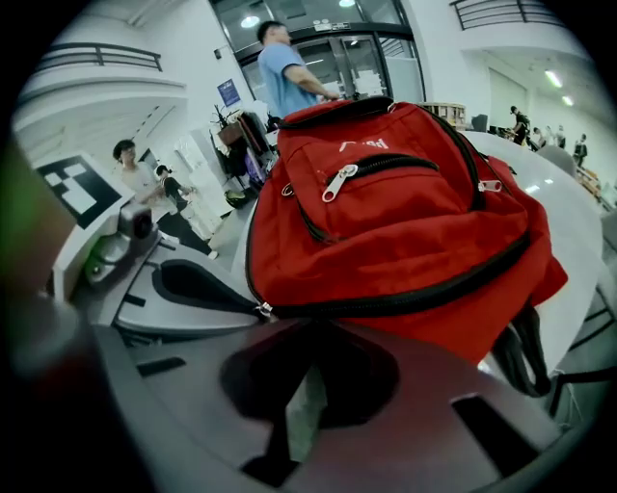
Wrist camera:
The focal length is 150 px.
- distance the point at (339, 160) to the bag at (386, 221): 8 cm
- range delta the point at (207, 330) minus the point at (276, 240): -9 cm
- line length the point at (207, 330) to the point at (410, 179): 19 cm
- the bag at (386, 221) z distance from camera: 11 cm
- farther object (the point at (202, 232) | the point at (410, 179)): the point at (202, 232)
